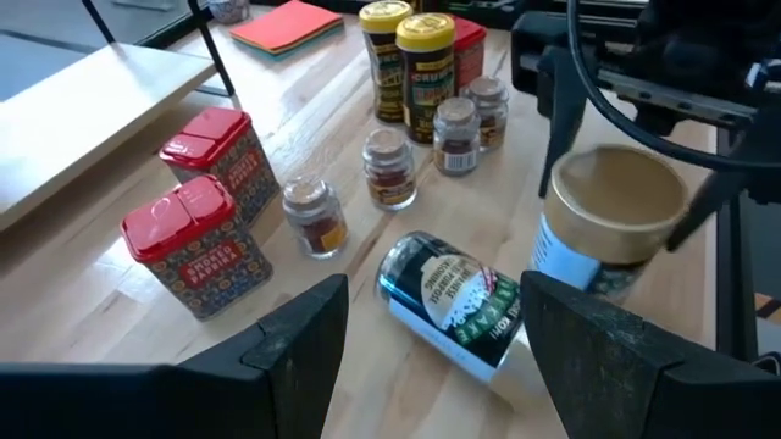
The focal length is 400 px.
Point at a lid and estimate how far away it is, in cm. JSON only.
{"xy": [427, 29], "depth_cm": 31.4}
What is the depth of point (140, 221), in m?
0.24
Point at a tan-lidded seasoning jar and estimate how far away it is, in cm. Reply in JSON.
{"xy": [457, 120], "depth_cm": 31.7}
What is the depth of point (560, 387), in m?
0.09
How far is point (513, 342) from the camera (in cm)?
20.1
